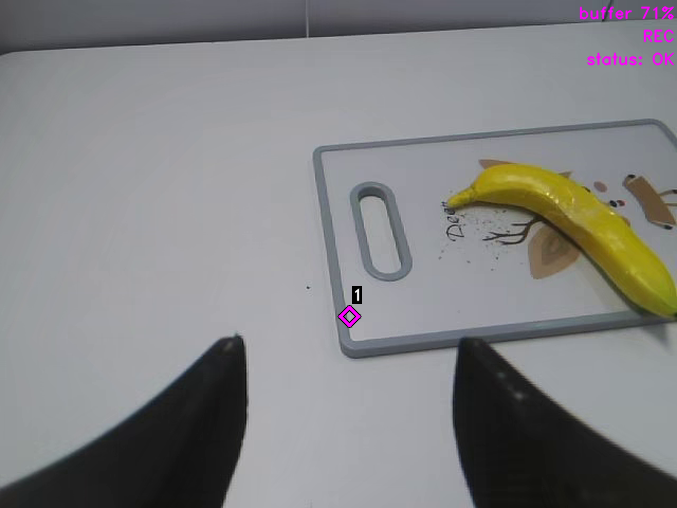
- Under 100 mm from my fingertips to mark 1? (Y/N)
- N
